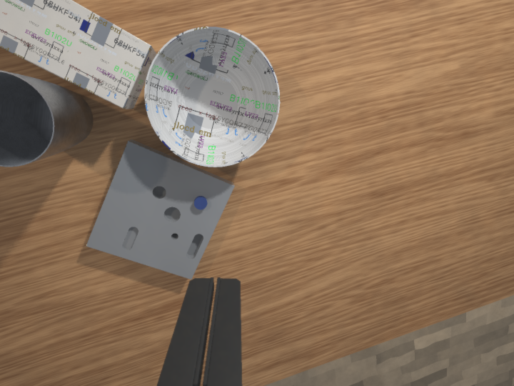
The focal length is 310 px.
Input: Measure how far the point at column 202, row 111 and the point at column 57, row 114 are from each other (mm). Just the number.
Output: 180
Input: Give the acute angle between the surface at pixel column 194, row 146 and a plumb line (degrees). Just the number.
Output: 36
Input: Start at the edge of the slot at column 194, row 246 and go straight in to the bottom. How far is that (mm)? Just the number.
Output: 13
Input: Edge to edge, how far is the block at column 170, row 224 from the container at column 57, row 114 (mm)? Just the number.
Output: 46
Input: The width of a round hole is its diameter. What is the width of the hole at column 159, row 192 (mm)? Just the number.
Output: 17
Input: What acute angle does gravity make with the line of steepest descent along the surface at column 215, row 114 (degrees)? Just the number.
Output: 90
